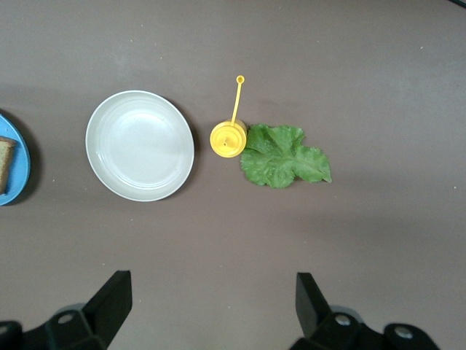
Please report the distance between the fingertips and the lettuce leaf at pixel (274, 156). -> 14.1 in.
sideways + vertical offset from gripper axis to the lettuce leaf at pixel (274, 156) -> 3.3 in right, then 2.2 in up.
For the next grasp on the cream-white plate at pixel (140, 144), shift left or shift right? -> Left.
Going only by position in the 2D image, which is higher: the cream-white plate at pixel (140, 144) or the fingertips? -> The cream-white plate at pixel (140, 144).
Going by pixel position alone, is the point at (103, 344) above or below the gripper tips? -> Below.
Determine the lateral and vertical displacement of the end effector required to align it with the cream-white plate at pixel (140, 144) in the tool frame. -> 6.3 in left, then 3.0 in up.
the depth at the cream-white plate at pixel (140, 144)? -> 20.4 in.
